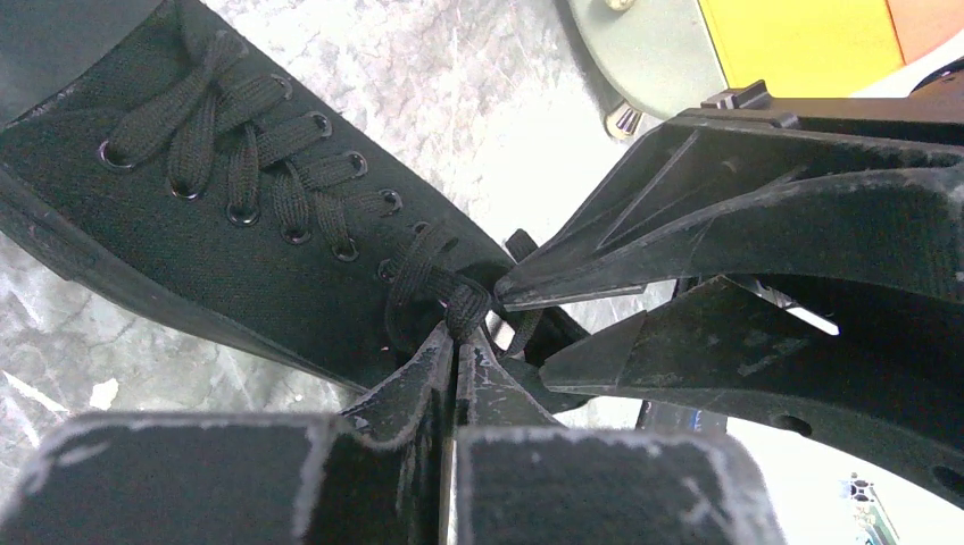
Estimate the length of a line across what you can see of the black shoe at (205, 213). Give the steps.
True size ≈ 8.5 cm
Opposite edges: (131, 308), (304, 89)
Size in the image = √((304 - 131)² + (308 - 89)²) = 279 px
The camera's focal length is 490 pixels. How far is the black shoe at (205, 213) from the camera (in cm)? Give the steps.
Distance = focal length × true size / size in the image = 490 × 8.5 / 279 = 14.9 cm
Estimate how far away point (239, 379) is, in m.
0.17
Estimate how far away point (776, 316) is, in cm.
14.5
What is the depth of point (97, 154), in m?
0.12
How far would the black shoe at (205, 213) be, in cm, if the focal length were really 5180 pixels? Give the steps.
Distance = focal length × true size / size in the image = 5180 × 8.5 / 279 = 157.8 cm
